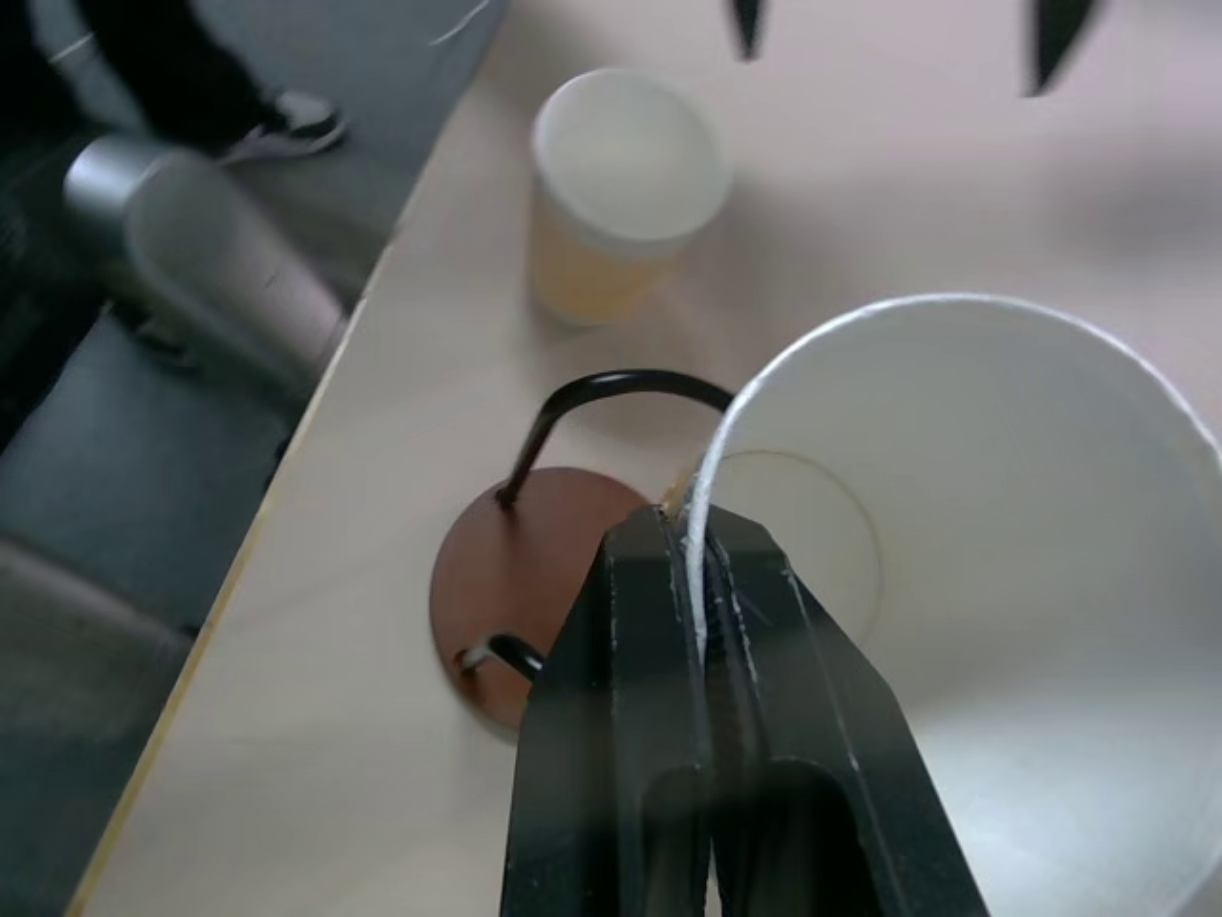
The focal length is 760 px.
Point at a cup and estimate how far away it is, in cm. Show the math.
Location: (631, 163)
Edges: (531, 277), (682, 98)
Span in the image = sqrt((682 - 531)^2 + (277 - 98)^2) = 234 px
Actual span: about 9.0 cm
Distance = focal length * actual span / span in the image = 760 * 9.0 / 234 = 29.2 cm
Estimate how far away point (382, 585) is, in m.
0.279
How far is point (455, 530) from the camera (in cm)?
28.9
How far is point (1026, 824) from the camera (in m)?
0.103
